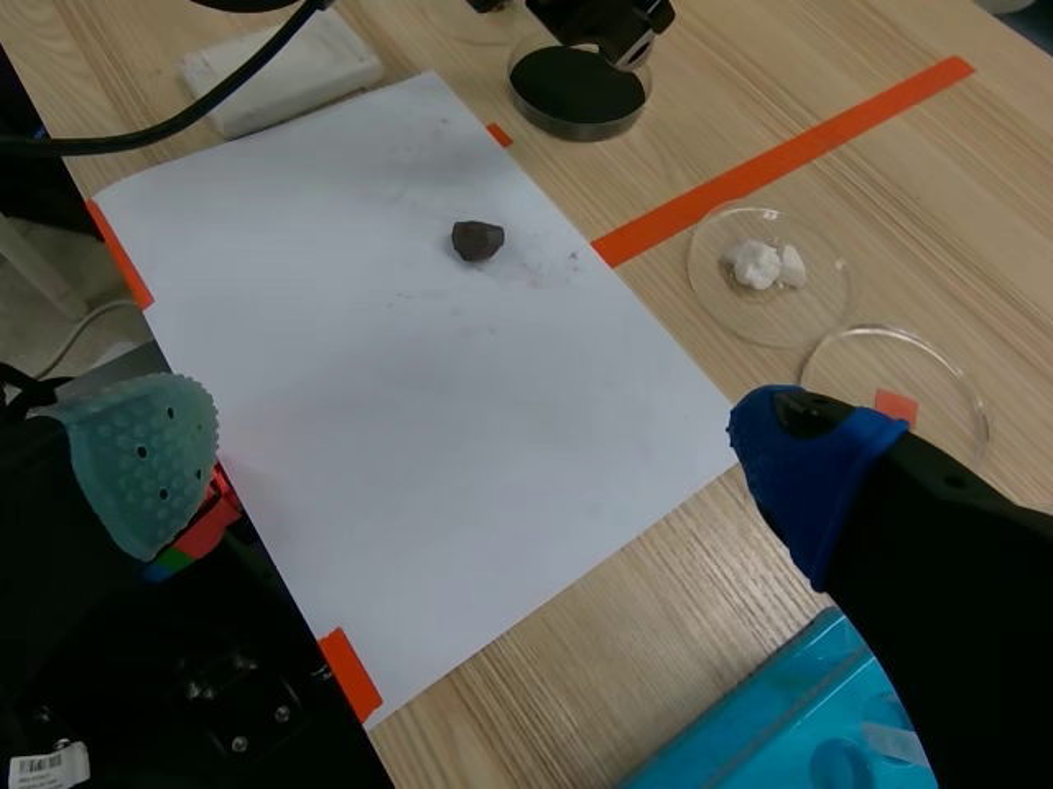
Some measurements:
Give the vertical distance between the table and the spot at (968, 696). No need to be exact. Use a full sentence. The spot at (968, 696) is 8 inches above the table.
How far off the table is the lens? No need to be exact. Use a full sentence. The lens's height over the table is 11 inches.
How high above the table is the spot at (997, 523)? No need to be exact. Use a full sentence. Measured up from the table, the spot at (997, 523) is at 9 inches.
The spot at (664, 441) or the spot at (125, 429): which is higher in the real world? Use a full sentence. Of the spot at (664, 441) and the spot at (125, 429), the spot at (125, 429) is higher.
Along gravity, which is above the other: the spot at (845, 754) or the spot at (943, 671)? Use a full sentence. Of the spot at (845, 754) and the spot at (943, 671), the spot at (943, 671) is higher.
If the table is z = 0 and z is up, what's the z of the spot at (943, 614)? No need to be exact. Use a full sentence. The spot at (943, 614) is 8 inches above the table.
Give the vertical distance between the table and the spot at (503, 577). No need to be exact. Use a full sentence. The spot at (503, 577) is 0 inches above the table.
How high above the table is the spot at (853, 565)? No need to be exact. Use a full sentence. The spot at (853, 565) is 8 inches above the table.
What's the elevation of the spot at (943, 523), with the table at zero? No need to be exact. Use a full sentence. Relative to the table, the height of the spot at (943, 523) is 8 inches.
